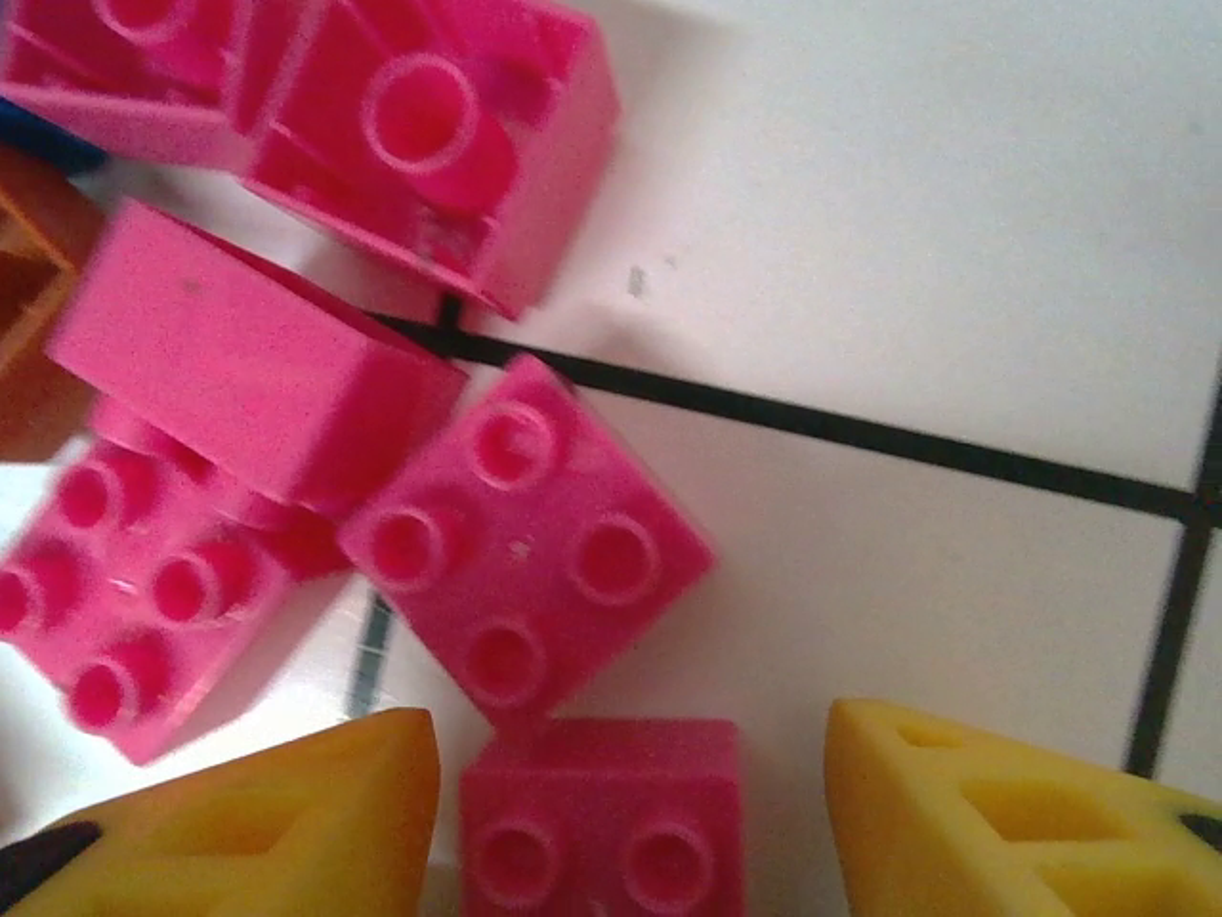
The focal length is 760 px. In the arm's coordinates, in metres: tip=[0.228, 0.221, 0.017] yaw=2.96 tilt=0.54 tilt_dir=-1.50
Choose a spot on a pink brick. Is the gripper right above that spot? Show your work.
Pink brick: at (600, 816)
Spot straight below the gripper: (627, 745)
Gap right in the image ≈ -0.001 m
Gap up in the image ≈ -0.004 m
Image right, in the arm's axes = (cos(yaw), sin(yaw)) = (cos(2.96), sin(2.96)) = (-0.984, 0.181)
Image up, in the arm's axes = (-sin(yaw), cos(yaw)) = (-0.181, -0.984)
Move = gap right × image right + gap up × image up = -0.001 × (-0.984, 0.181) + (-0.004) × (-0.181, -0.984) = (0.002, 0.004) m
Goal = tip + move = (0.228, 0.221) + (0.002, 0.004) = (0.230, 0.225) m
Length of the move = √(0.002² + 0.004²) = 0.004 m
Lined up (within 0.02 m)? 0.004 < 0.02, so yes
